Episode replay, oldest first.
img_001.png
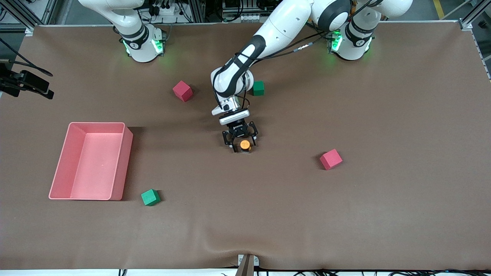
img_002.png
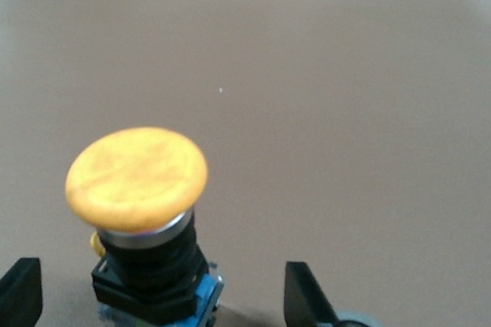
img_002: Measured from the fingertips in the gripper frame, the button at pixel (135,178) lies 0 inches left, 2 inches up and 2 inches back.
